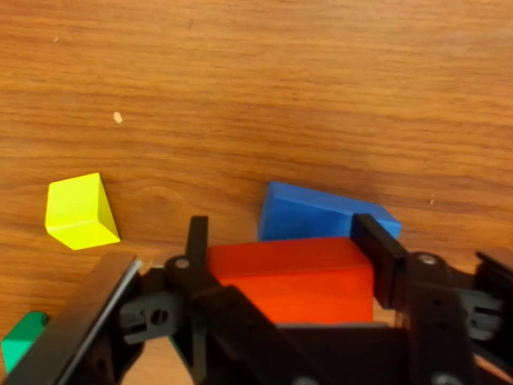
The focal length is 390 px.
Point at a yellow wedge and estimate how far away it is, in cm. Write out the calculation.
Position in the image: (78, 210)
Opposite edges: (70, 178), (85, 248)
Size in the image = sqrt((85 - 70)**2 + (248 - 178)**2) = 72 px
Physical size ~ 4.0 cm
Depth = focal length * physical size / size in the image = 390 * 4.0 / 72 = 21.7 cm
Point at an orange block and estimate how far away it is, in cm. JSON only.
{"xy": [303, 294], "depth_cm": 14.7}
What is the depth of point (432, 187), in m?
0.206
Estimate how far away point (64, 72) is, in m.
0.207
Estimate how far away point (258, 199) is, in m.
0.213
